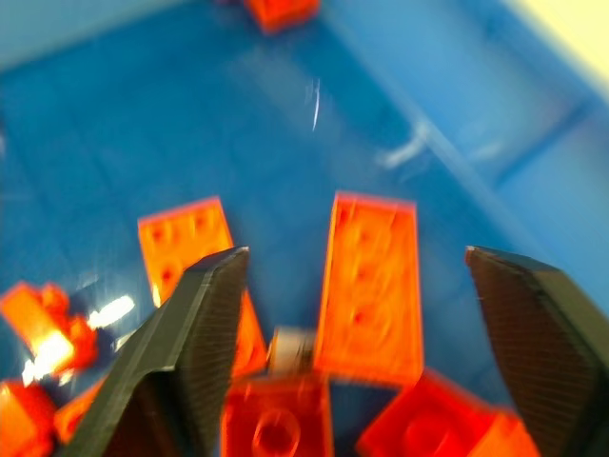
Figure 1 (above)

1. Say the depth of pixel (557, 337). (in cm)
6.6cm
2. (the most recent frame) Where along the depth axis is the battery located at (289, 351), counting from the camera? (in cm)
12.2cm
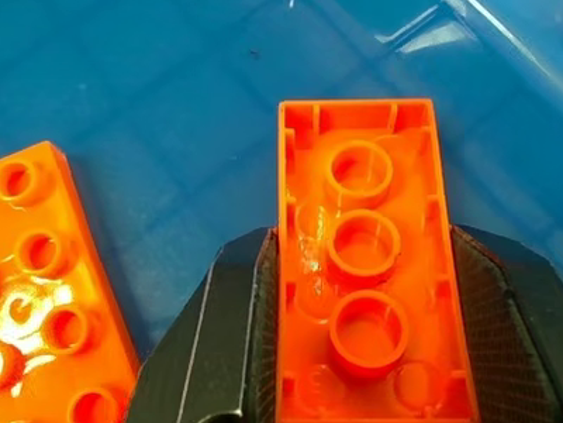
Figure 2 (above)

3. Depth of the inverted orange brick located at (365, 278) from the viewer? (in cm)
9.1cm
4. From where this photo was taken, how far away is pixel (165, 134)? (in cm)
12.7cm
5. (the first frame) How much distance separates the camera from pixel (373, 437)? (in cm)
11.5cm
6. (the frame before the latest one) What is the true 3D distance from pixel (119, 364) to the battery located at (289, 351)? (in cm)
6.8cm
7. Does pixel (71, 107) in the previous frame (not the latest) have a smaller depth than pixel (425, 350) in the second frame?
no
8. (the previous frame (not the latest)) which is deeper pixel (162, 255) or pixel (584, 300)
pixel (162, 255)
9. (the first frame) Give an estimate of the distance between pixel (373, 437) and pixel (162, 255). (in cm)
9.2cm
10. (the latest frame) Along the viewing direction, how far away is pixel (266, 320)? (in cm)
7.8cm
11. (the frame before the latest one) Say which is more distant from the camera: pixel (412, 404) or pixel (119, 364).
pixel (412, 404)
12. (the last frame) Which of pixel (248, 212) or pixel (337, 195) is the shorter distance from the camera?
pixel (337, 195)
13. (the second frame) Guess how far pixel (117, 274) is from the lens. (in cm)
11.7cm
